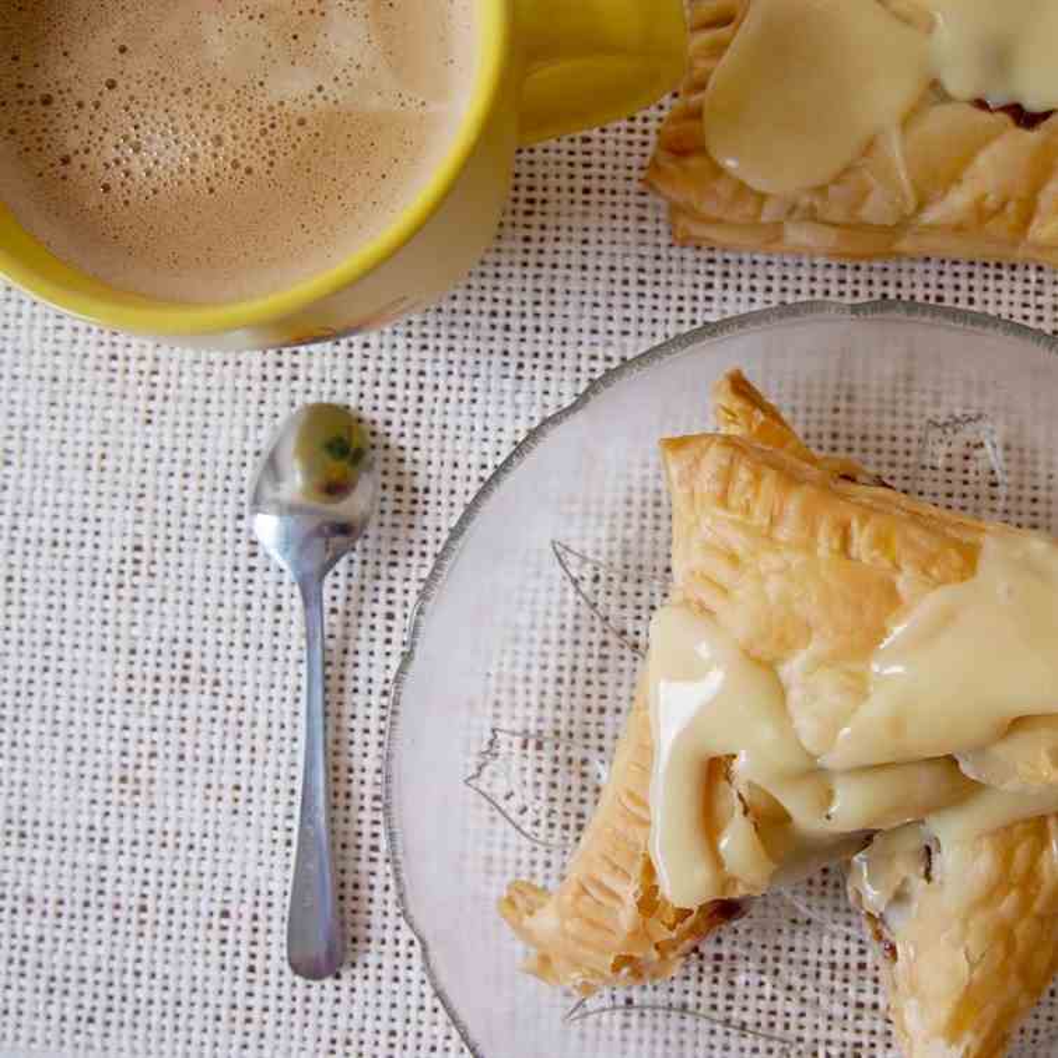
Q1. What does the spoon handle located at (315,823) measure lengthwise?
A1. 8.8 centimeters

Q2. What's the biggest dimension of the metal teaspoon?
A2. 12.6 centimeters

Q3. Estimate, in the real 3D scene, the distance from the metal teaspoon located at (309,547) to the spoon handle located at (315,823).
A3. 6.0 centimeters

